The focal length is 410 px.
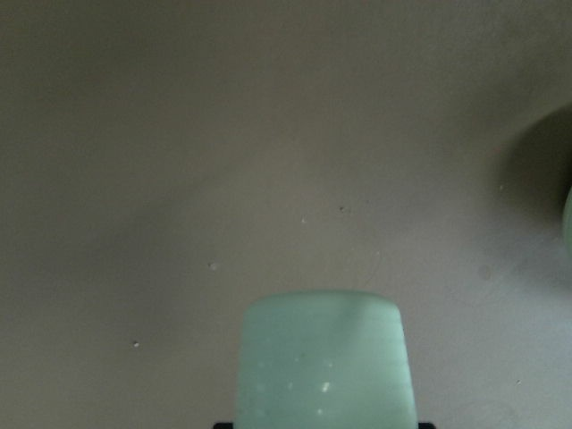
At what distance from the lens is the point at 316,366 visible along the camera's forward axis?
0.496 feet

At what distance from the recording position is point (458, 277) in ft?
0.950

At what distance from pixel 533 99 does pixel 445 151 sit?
0.058m

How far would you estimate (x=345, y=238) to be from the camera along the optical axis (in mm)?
274

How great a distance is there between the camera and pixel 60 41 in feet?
0.726

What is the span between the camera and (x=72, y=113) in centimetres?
23.6

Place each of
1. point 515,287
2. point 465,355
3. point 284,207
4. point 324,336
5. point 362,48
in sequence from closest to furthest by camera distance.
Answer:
point 324,336
point 362,48
point 284,207
point 515,287
point 465,355

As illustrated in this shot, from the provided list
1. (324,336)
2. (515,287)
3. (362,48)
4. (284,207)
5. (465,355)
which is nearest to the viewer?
(324,336)

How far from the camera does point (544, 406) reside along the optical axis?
1.116 feet

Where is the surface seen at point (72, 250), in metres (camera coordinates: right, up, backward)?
(-0.139, -0.024, -0.268)

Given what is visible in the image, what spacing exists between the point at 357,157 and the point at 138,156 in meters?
0.132

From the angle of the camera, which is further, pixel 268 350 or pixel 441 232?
pixel 441 232

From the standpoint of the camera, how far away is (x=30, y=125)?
23.7cm

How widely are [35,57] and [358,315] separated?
0.708 ft

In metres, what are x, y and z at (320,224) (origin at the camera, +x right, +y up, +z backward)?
(0.022, -0.008, -0.269)

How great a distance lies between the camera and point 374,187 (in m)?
0.261

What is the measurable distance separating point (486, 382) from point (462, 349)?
1.65 inches

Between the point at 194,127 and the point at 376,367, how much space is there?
16.4 cm

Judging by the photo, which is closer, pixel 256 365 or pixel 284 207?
pixel 256 365

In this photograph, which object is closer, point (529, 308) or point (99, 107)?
point (99, 107)

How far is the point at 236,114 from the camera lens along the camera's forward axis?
0.789 ft

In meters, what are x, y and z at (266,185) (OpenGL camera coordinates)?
(-0.013, 0.017, -0.257)

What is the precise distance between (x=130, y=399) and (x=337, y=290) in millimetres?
180
